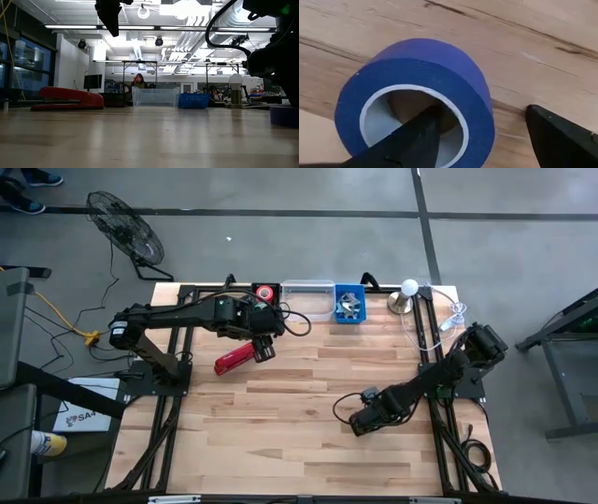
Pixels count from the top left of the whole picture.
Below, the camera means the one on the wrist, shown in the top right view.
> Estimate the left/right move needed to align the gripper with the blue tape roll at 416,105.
34 mm to the left
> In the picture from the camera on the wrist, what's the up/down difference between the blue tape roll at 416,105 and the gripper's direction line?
4 mm up
